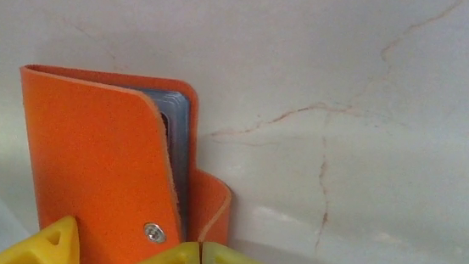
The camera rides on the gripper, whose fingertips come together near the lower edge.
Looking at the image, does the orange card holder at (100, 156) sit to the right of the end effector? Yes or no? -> no
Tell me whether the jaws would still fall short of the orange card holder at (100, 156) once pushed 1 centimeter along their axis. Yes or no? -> yes
